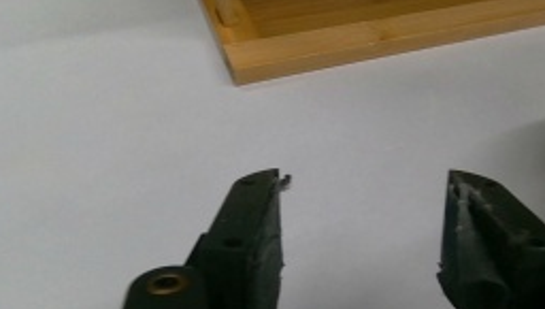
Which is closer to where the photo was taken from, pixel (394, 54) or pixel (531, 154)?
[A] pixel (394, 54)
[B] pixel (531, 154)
[B] pixel (531, 154)
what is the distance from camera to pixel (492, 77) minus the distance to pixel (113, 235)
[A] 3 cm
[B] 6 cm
[B] 6 cm
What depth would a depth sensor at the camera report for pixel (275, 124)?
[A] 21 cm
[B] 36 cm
[A] 21 cm
